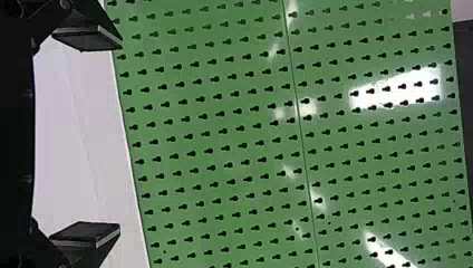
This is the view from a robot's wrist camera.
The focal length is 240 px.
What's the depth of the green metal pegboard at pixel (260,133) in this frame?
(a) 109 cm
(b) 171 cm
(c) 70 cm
c
